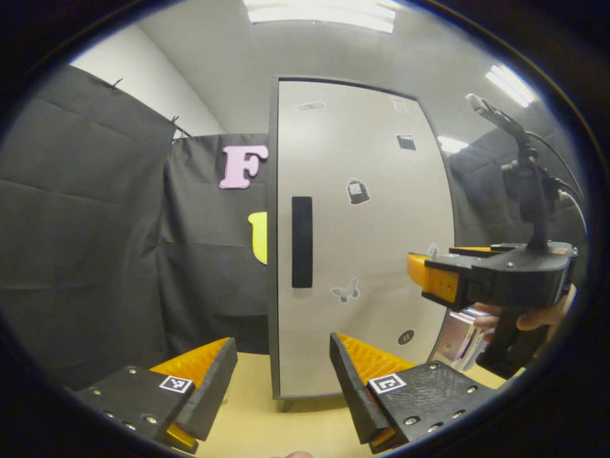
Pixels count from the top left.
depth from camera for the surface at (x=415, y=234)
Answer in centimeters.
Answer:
37.0 centimeters
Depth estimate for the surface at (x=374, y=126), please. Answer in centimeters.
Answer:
38.8 centimeters
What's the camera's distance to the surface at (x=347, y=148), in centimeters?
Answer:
37.4 centimeters
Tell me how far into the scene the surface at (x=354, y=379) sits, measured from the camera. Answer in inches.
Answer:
3.1 inches
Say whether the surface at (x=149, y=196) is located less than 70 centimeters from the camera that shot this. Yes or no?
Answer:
no
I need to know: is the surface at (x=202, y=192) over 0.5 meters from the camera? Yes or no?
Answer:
yes
